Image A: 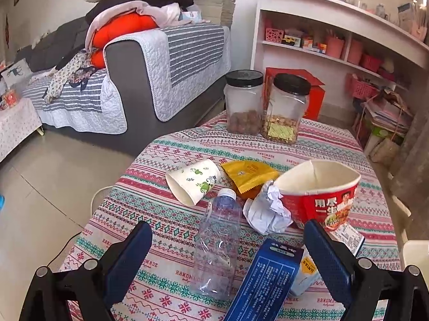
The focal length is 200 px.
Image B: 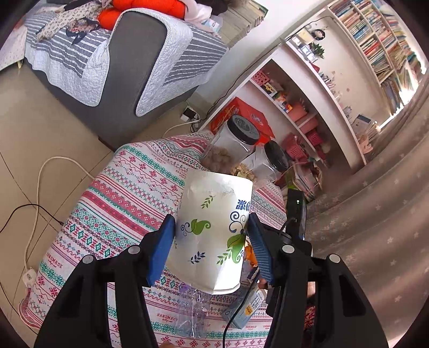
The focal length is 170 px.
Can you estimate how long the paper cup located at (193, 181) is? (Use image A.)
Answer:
~10.1 cm
